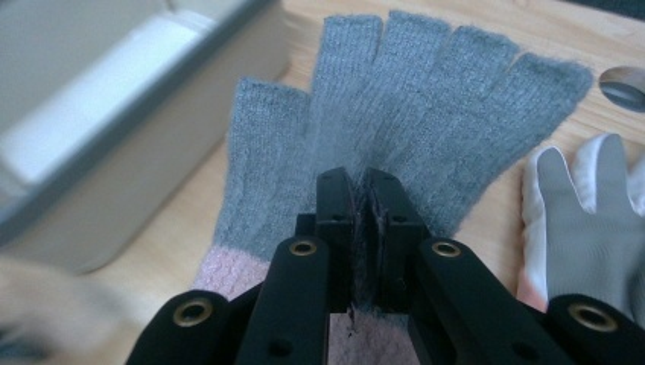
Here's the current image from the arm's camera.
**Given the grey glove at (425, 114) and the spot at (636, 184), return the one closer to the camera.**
The grey glove at (425, 114)

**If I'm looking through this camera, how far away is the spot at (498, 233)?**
215 millimetres

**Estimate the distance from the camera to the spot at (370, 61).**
125 millimetres

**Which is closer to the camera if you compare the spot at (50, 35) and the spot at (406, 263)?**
The spot at (406, 263)

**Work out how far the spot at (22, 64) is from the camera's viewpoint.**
275 millimetres

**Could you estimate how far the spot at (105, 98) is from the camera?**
299 millimetres

